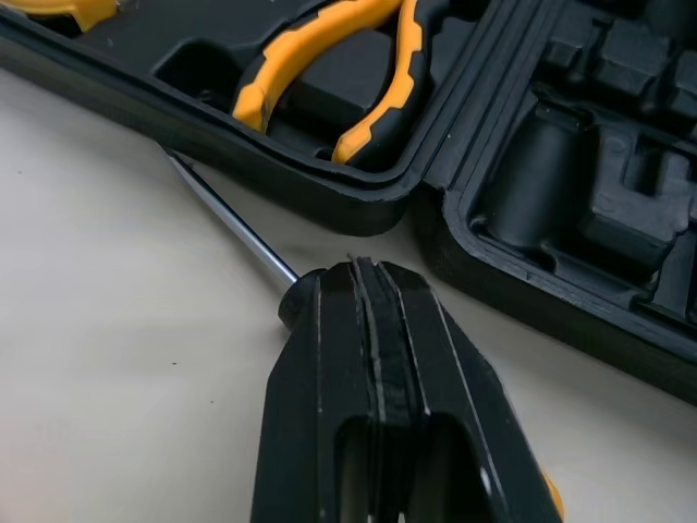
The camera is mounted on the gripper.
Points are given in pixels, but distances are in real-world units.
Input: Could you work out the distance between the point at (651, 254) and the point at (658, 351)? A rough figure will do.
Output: 26 mm
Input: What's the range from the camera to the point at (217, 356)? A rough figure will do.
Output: 100 mm
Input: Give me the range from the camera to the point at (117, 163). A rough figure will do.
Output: 118 mm
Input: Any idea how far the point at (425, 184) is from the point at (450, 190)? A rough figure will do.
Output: 6 mm
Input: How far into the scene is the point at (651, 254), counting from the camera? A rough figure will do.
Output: 106 mm
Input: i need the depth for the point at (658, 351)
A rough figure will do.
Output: 94 mm
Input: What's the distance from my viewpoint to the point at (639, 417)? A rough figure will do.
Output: 103 mm
